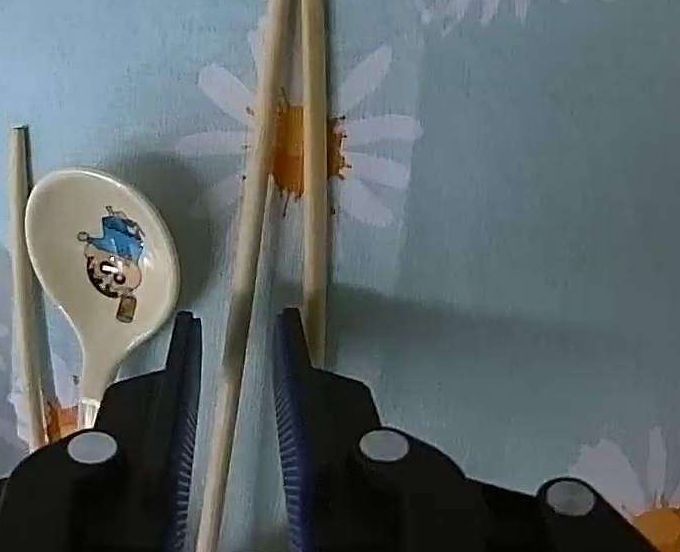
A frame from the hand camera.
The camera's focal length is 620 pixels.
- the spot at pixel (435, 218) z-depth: 13.1 centimeters
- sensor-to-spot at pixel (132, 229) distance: 14.0 centimeters
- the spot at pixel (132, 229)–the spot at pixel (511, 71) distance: 9.4 centimeters
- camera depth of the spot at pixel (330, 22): 12.9 centimeters
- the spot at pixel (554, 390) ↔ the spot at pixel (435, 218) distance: 4.8 centimeters
